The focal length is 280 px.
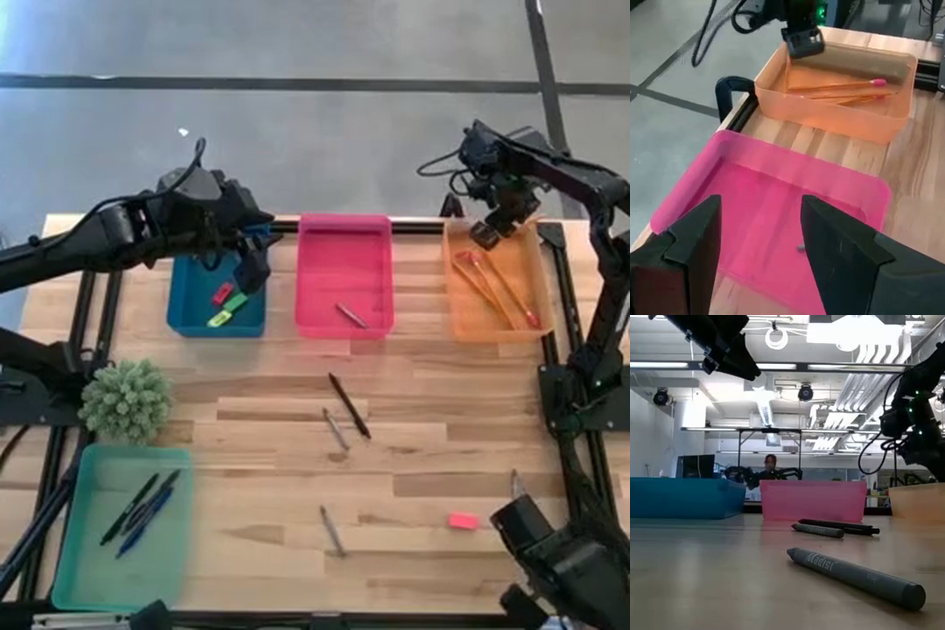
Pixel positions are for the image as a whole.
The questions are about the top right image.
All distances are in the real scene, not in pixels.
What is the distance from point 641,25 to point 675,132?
1755 millimetres

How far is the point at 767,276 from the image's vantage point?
361mm

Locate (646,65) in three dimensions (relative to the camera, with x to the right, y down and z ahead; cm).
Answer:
(-122.6, -80.5, 232.0)

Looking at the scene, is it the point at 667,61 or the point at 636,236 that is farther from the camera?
the point at 667,61

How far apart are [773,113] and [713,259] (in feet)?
1.547

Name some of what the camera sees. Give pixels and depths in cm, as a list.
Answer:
- pink bin [747, 201]: 42.8 cm

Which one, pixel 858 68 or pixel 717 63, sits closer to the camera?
pixel 858 68

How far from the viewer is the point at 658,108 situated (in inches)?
77.45

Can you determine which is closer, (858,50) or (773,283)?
(773,283)

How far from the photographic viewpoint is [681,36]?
2.643 m

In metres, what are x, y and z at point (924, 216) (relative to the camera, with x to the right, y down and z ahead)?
(0.188, 0.083, 0.428)

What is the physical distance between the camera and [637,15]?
294.3 cm

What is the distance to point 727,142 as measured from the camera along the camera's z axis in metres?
0.453

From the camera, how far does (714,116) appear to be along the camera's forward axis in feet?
6.249

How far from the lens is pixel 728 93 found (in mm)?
570

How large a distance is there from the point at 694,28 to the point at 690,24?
0.088 metres

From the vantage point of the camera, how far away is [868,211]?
0.422m

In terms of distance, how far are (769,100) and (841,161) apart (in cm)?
16.6
